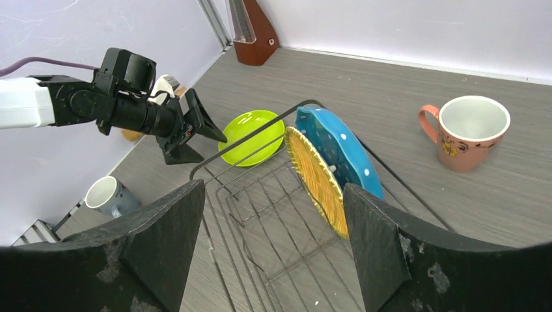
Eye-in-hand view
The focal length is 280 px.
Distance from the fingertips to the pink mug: 0.40 m.
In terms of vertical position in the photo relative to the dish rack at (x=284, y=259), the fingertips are further up.
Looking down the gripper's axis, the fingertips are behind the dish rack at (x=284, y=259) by 0.08 m.
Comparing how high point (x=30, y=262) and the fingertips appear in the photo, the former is lower.
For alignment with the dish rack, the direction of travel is right.
